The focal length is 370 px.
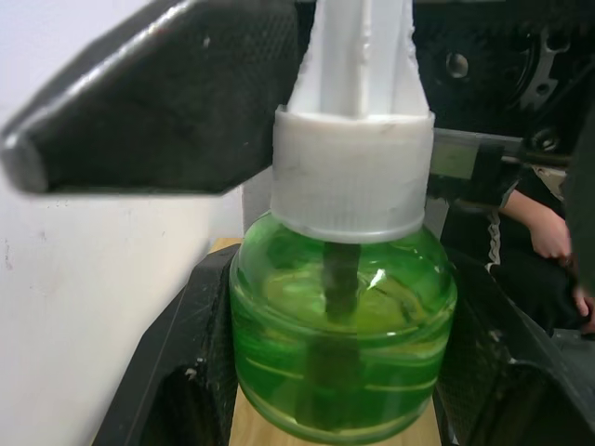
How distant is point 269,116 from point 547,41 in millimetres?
74

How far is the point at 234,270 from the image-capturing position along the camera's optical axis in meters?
0.07

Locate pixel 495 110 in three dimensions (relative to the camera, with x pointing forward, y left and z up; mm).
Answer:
(86, -47, 27)

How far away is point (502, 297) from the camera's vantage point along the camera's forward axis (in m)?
0.07

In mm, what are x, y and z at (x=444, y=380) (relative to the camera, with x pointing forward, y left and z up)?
(72, -30, -31)

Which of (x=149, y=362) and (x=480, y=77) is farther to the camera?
(x=480, y=77)

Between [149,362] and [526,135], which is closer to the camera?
[149,362]

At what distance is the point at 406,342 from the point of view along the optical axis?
0.203 ft

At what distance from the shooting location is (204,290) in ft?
0.23

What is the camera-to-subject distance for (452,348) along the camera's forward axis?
2.76 inches

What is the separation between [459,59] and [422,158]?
0.117 feet

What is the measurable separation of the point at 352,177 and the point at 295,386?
3.8 cm

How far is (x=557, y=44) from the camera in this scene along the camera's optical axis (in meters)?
0.09

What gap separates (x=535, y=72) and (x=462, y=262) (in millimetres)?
46

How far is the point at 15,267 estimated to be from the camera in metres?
0.28

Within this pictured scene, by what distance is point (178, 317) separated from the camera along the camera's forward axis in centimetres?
6.4
